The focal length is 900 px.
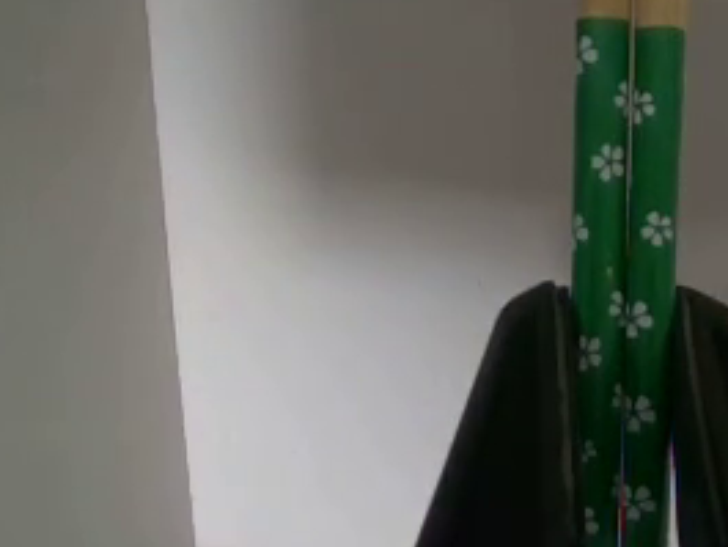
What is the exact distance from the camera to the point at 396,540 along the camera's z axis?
0.613 feet

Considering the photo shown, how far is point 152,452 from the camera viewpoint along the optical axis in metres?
0.185

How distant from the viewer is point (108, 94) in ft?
0.542

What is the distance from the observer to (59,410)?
160mm

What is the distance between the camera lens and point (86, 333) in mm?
165

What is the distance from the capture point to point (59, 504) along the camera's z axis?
0.161 metres

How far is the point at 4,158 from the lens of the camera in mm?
146
